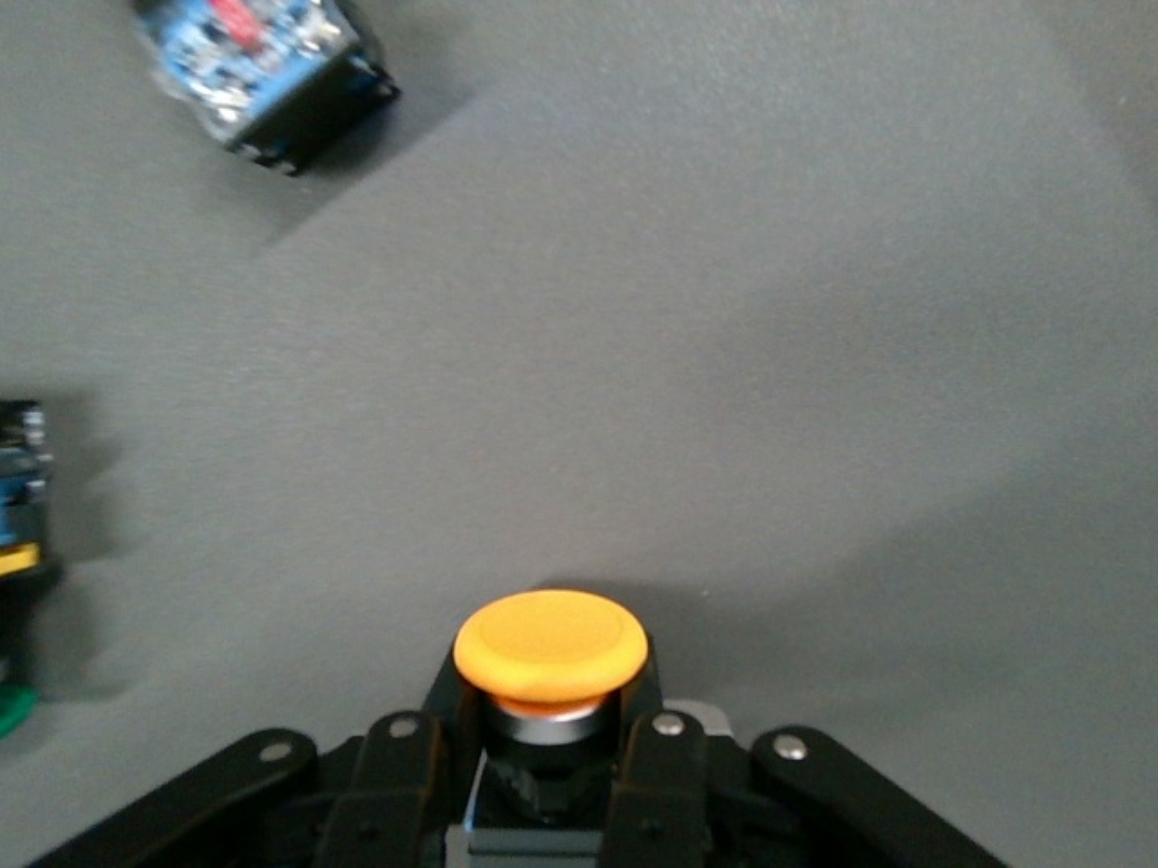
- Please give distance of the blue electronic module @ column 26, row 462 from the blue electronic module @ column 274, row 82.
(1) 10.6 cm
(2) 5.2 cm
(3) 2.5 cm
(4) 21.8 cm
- 1
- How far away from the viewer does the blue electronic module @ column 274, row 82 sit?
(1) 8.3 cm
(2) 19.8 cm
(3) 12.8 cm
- 3
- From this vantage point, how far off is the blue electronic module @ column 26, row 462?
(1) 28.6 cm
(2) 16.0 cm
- 2
